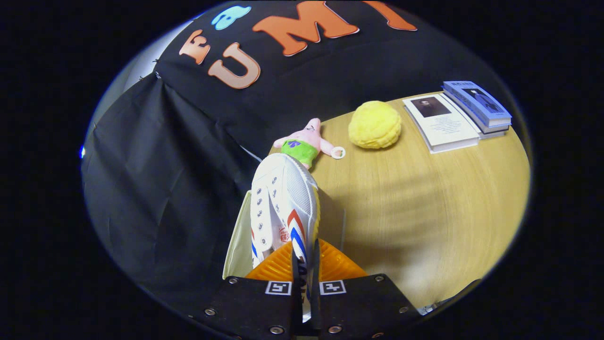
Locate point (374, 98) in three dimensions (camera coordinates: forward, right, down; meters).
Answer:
(0.588, 0.315, -0.413)

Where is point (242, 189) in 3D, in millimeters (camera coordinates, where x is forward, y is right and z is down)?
(1064, -467, 108)

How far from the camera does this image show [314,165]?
54.2 centimetres

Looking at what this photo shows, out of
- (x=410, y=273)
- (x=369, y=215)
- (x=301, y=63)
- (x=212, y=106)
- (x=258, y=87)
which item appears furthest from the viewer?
(x=212, y=106)

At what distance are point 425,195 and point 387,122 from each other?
22.3cm

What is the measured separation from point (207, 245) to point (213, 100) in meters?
1.069

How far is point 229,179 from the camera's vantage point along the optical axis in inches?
39.20

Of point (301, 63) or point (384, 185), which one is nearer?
point (384, 185)

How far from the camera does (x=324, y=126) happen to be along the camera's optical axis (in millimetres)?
665

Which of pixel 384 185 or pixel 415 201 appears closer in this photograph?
pixel 415 201

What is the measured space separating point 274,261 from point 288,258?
11mm

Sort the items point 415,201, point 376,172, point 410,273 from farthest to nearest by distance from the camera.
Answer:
point 376,172 → point 415,201 → point 410,273

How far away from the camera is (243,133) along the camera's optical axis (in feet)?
3.262

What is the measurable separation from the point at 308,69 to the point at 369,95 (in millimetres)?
306

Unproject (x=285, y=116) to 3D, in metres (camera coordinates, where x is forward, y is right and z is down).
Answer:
(0.825, -0.120, -0.394)

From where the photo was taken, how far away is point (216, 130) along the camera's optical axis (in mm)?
903

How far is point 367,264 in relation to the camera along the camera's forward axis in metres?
0.250

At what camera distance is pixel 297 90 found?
659 mm

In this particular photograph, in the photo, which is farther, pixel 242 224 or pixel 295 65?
pixel 295 65

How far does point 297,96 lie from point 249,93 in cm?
28.3

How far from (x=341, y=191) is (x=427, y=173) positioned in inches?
9.18

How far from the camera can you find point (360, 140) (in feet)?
1.283

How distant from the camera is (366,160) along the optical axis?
0.419m
